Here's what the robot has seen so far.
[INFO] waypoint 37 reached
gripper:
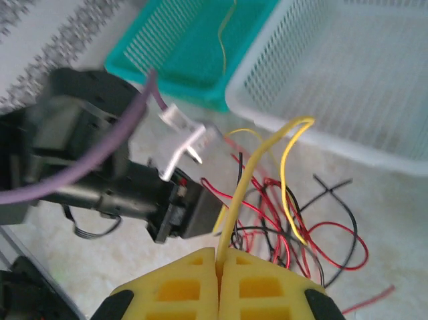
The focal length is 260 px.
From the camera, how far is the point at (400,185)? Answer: 334 mm.
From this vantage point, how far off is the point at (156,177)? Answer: 266 mm.
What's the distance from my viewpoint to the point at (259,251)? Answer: 359 mm.
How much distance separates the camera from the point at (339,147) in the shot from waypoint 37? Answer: 275 mm.
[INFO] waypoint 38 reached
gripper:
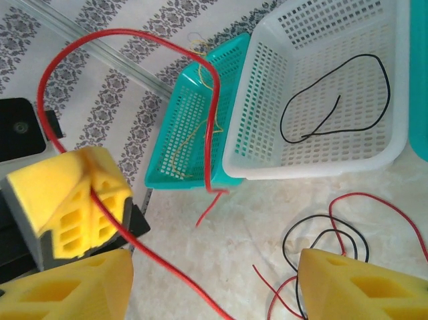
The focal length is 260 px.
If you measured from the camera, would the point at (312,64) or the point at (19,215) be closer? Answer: The point at (19,215).
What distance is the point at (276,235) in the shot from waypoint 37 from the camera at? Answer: 361 mm.
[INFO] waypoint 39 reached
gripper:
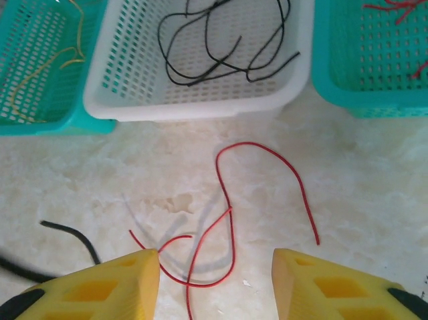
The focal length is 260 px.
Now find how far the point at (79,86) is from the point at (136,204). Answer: 174 mm.
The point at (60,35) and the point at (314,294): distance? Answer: 666 mm.
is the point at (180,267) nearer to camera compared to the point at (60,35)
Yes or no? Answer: Yes.
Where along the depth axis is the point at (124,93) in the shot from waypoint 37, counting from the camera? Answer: 203 mm.
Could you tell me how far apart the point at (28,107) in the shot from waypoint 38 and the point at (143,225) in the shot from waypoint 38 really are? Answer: 118 mm.
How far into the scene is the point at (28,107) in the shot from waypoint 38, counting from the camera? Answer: 186 mm.
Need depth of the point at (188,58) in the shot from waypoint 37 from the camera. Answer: 556 mm.
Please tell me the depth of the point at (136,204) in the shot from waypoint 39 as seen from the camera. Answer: 377 mm.
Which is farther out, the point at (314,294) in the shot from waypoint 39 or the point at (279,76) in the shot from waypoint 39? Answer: The point at (279,76) in the shot from waypoint 39.
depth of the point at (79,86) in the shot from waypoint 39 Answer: 333 mm.
